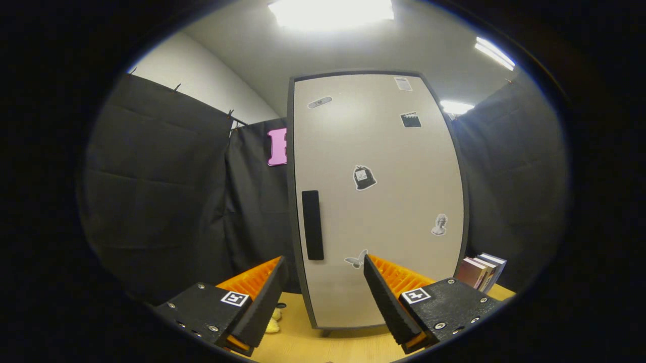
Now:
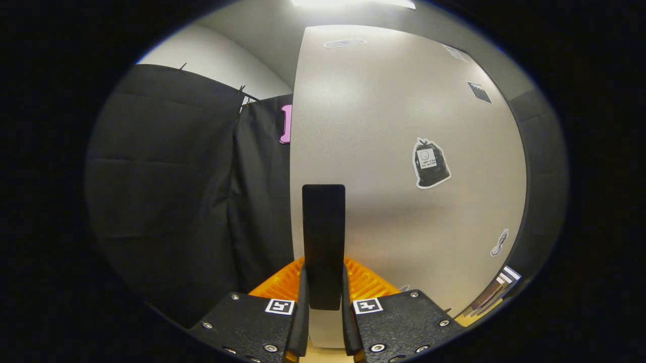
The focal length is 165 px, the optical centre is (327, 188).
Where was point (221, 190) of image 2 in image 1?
[217, 208]
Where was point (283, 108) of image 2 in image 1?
[270, 133]
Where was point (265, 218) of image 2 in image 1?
[259, 232]
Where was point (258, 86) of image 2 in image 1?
[245, 111]
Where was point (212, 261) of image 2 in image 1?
[212, 273]
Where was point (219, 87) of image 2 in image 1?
[211, 111]
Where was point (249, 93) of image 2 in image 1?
[237, 117]
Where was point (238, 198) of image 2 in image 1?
[233, 215]
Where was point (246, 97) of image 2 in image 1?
[235, 121]
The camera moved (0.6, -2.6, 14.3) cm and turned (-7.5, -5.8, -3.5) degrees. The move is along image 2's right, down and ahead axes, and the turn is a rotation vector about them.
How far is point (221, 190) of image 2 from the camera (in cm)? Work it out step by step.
Match in image 1: (217, 208)
Lens distortion: too large to triangulate
Depth ≈ 86.8 cm
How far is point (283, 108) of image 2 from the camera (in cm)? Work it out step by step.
Match in image 1: (270, 133)
Lens distortion: too large to triangulate
Depth ≈ 102.0 cm
